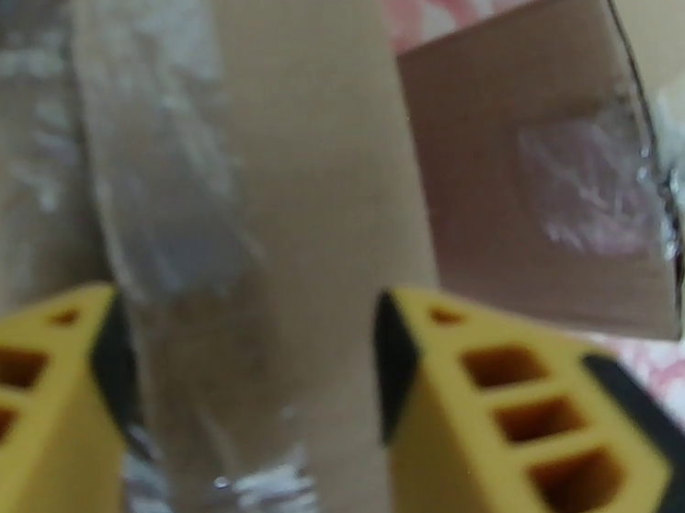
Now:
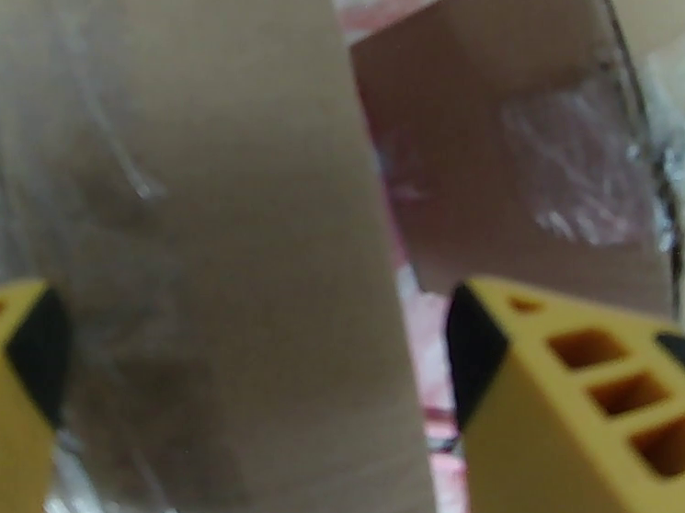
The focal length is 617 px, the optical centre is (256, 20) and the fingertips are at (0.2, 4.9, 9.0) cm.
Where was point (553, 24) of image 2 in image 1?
[572, 60]
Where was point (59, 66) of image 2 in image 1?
[145, 106]
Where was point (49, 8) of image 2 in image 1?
[136, 52]
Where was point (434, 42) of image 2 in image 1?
[451, 72]
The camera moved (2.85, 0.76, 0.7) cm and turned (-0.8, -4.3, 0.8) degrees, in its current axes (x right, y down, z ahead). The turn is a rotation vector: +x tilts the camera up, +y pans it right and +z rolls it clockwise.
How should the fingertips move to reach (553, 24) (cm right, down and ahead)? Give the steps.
Match in image 1: (572, 60)
Lens distortion: too large to triangulate
Estimated depth ≈ 15.9 cm
Right of the camera ≈ 8.4 cm
Down from the camera ≈ 0.1 cm
Offset = (right, down, depth) − fingertips = (8.4, 0.1, 15.9) − (0.2, 4.9, 9.0) = (8.2, -4.8, 6.9) cm
Would closing now pinch that exact spot? no
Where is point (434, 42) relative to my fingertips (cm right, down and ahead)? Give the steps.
Match in image 1: (451, 72)
Lens distortion: small
Corrected for the turn = (451, 72) rotated by (0.8, 4.3, -0.8) degrees = (504, 62)
Parallax in x = 504 − 434 = 70 px
Pixels from centre = 504 − 256 = 248 px
Depth = (focal length × move right − pixels from centre × move ahead) ÷ parallax = (617 × 2.85 − 248 × 0.7) ÷ 70 = (1758.45 − 173.6) ÷ 70 = 1584.85 ÷ 70 = 22.6 cm
Right of the camera ≈ 6.8 cm
Down from the camera ≈ 0.9 cm
Offset = (right, down, depth) − fingertips = (6.8, 0.9, 22.6) − (0.2, 4.9, 9.0) = (6.6, -4.0, 13.6) cm
Would closing now pinch that exact spot? no
